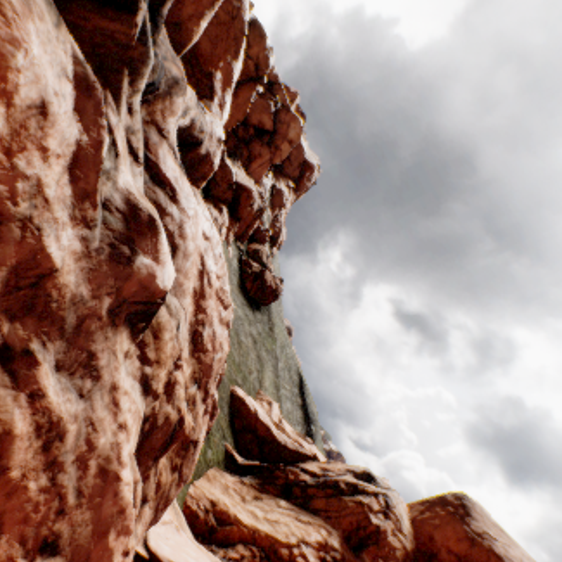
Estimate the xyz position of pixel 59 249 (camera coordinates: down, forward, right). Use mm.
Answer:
(-209, 3590, -1519)

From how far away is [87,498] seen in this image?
4.43 meters

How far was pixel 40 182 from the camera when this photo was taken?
327 cm

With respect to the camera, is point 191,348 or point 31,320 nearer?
point 31,320

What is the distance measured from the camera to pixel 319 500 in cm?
3825

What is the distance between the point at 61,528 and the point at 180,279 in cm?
297

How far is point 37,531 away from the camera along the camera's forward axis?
3936 millimetres

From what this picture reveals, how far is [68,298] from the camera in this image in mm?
3834

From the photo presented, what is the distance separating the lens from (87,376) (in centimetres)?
422

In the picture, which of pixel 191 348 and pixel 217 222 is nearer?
pixel 191 348

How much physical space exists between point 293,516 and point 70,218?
3636cm

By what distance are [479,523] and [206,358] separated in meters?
38.7

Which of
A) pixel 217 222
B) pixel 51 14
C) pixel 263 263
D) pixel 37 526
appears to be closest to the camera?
pixel 51 14

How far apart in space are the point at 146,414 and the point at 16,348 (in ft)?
7.48

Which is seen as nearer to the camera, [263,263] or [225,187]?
[225,187]

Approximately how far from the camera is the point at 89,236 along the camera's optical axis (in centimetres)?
390

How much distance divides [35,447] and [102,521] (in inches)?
55.3

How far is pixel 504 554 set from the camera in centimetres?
3799

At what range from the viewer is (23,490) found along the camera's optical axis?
3.65m

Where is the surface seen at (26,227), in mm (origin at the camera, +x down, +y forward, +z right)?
(-332, 3253, -1591)

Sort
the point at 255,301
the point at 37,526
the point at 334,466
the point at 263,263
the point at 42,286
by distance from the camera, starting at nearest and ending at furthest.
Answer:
the point at 42,286
the point at 37,526
the point at 334,466
the point at 255,301
the point at 263,263

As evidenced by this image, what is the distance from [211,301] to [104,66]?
384 centimetres

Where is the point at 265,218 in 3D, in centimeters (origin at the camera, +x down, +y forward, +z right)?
(-847, 7851, -276)
